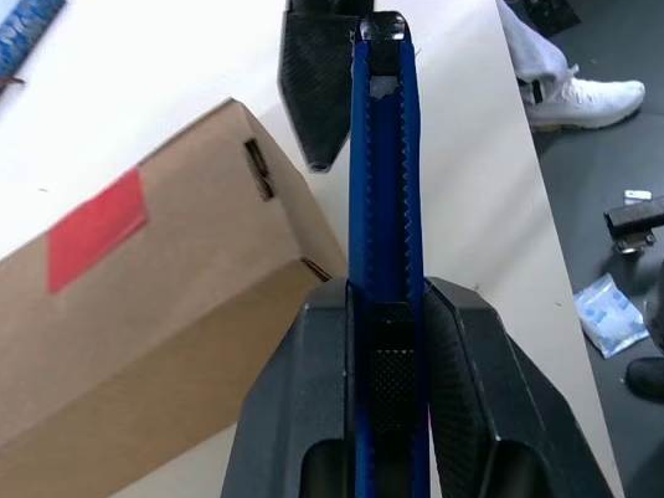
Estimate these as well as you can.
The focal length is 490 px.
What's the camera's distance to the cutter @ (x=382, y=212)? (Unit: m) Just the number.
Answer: 0.099
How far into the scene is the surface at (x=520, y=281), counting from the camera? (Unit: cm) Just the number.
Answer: 17.8
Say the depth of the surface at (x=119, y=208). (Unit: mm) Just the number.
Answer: 209
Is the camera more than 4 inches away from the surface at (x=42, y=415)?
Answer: Yes
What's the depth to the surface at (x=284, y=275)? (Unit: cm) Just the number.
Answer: 14.8
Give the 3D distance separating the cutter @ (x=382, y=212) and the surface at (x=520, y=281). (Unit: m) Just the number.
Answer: 0.101
